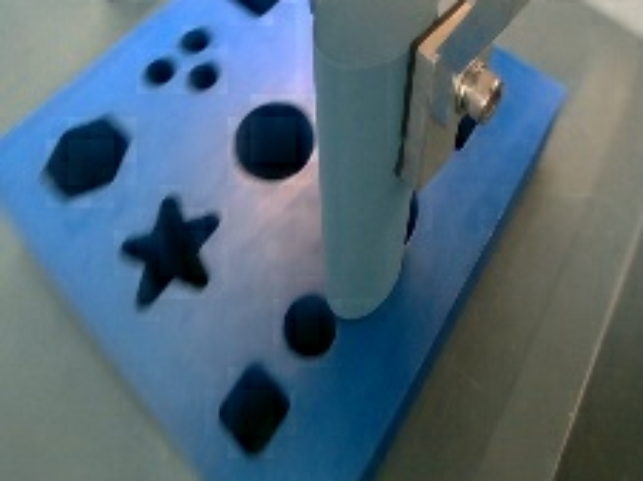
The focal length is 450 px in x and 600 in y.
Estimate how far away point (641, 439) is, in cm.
17.2
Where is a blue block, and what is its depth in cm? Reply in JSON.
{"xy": [288, 439], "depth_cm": 16.8}
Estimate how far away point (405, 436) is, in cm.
21.6
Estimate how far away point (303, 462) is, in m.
0.164
